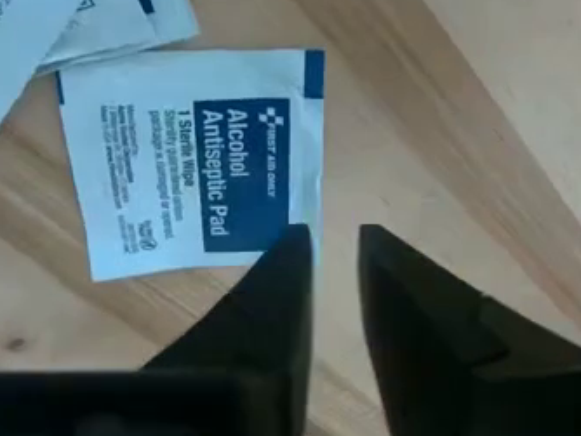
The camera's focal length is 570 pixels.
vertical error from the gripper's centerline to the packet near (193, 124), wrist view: Up: 23 millimetres.
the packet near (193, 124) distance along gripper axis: 13 millimetres.
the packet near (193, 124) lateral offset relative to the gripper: Left: 30 millimetres.
